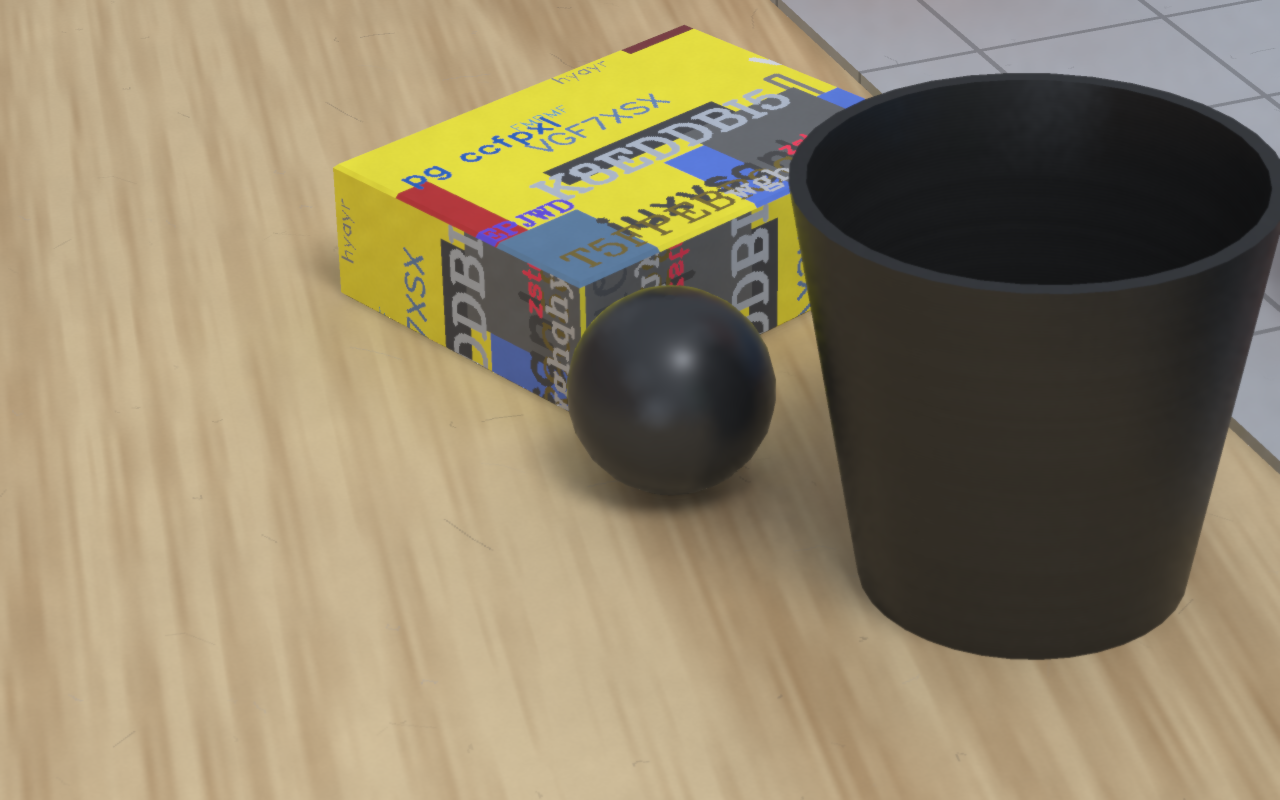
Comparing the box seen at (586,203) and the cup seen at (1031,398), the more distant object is the box.
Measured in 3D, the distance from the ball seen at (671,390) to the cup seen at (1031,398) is 3 in.
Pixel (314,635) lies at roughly 25 in from the camera.
